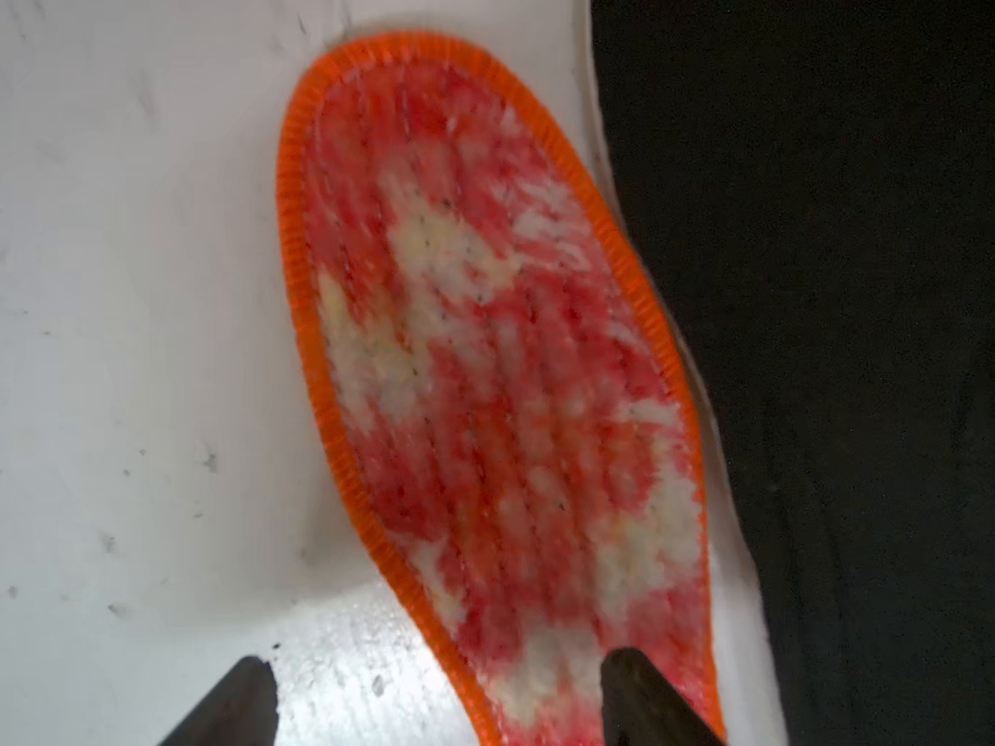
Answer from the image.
| the red-white insole at (499, 410) distance from lens | 102mm |
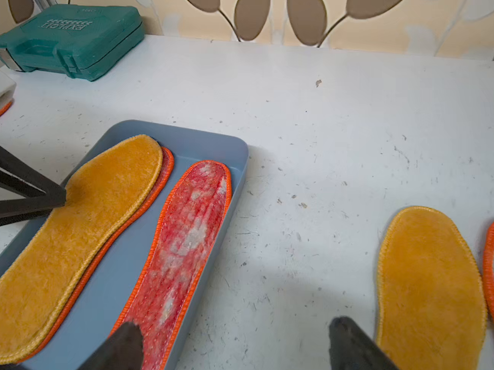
| the hidden red insole at (166, 166) distance from lens | 317mm |
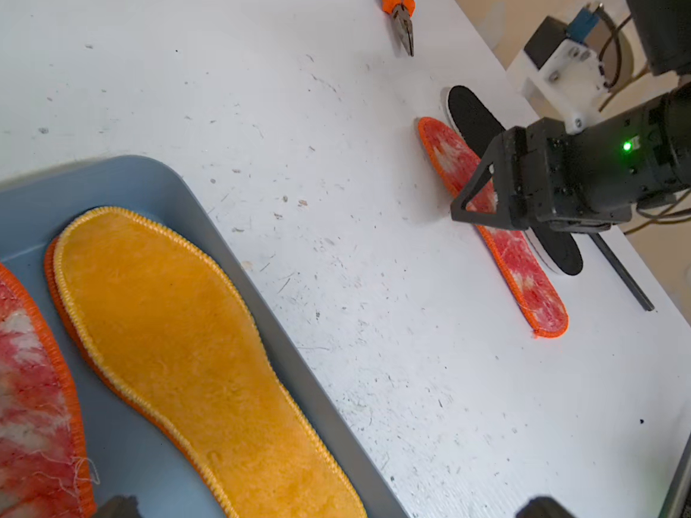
| the storage box at (11, 213) distance from lens | 197mm |
